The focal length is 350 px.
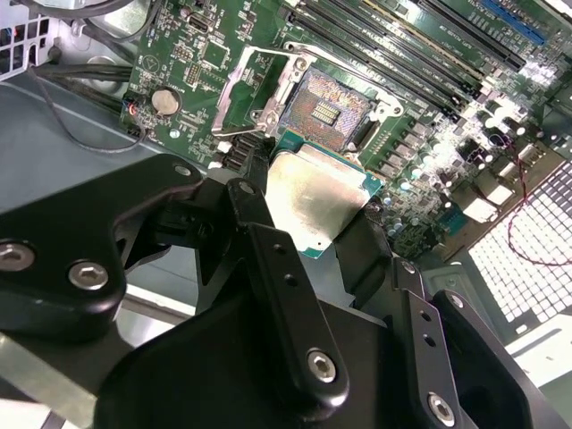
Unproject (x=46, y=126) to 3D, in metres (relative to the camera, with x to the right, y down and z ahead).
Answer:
(-0.169, -0.061, 0.248)

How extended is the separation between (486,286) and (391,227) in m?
0.095

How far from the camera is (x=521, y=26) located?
22.9 cm

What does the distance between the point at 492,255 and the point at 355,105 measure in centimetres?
16.2

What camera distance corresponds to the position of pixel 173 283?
196mm

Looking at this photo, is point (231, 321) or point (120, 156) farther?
point (120, 156)

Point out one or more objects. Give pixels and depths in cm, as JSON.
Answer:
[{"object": "cpu cover", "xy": [250, 84], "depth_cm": 26.5}, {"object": "round coin battery", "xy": [164, 99], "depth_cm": 26.9}, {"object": "green motherboard", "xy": [429, 142], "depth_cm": 28.7}]

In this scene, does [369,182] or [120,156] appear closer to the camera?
[369,182]

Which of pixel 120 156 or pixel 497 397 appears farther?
pixel 120 156

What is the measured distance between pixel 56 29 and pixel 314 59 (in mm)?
195

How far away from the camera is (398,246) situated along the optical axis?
35.2 cm

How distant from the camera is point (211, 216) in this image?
4.18 inches

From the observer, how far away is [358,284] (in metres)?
0.133

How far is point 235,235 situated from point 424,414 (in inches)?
2.33

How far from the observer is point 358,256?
0.140 meters

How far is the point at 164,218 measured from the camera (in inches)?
3.98

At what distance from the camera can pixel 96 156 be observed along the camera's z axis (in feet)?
0.826

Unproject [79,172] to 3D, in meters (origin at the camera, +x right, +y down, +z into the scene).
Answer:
(-0.136, -0.026, 0.232)
